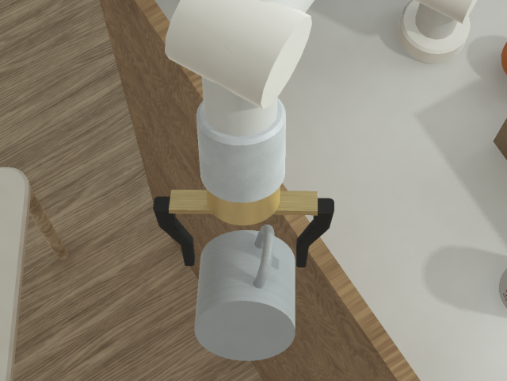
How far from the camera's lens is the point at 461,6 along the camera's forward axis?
124.1 cm

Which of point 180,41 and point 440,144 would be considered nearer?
point 180,41

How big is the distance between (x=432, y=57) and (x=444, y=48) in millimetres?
21

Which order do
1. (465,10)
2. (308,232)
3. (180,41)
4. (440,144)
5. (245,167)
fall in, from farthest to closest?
(440,144)
(465,10)
(308,232)
(245,167)
(180,41)

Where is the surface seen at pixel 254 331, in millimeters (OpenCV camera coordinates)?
(1, 127, 892)

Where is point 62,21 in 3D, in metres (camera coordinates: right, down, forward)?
(-0.475, -0.420, 2.459)

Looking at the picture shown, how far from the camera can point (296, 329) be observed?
4.635ft

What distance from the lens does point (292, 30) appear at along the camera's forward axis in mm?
671

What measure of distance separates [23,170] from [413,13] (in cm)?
123.6

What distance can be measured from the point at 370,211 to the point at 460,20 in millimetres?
270

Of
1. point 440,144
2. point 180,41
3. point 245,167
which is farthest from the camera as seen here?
point 440,144

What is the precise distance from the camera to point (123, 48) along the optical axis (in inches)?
57.11

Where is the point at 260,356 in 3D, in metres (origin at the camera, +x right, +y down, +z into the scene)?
(0.006, 0.154, 0.920)

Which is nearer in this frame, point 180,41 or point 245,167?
point 180,41

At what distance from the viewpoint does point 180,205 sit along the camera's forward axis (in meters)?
0.826

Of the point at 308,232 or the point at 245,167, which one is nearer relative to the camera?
the point at 245,167

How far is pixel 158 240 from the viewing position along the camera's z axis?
2261 millimetres

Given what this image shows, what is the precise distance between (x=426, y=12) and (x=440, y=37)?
56 mm

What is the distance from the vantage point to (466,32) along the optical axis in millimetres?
1354

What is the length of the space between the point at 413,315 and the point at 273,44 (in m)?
0.665

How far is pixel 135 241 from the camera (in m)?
2.260

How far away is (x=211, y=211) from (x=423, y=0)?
0.577m

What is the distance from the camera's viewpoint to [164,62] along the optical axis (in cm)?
122.8
